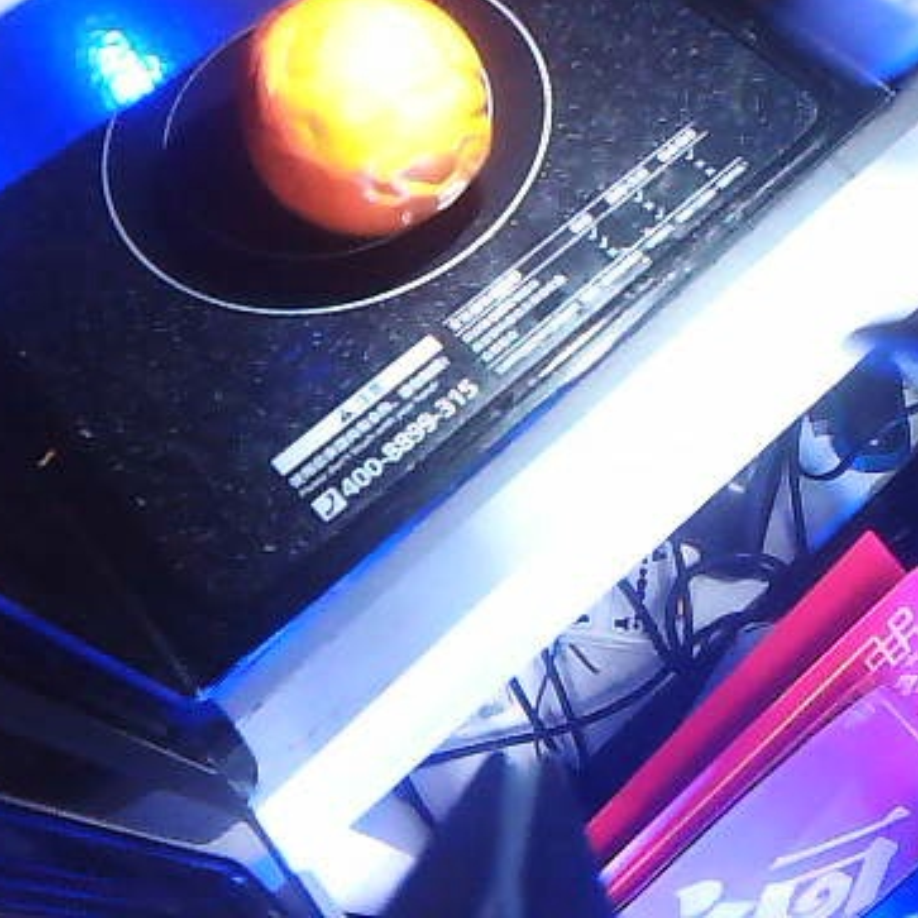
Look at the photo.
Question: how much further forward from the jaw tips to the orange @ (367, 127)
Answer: 9.7 in

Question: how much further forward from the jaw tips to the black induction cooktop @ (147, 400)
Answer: 9.3 in

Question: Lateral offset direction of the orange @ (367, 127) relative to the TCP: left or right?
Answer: left

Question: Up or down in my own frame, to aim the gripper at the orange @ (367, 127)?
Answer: down

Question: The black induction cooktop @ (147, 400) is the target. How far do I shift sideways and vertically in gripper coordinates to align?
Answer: 5.7 in left, 4.7 in down

